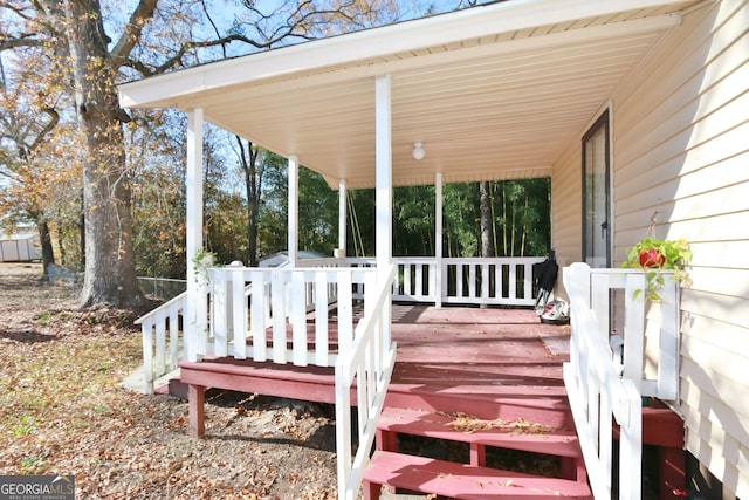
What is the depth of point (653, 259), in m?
2.12
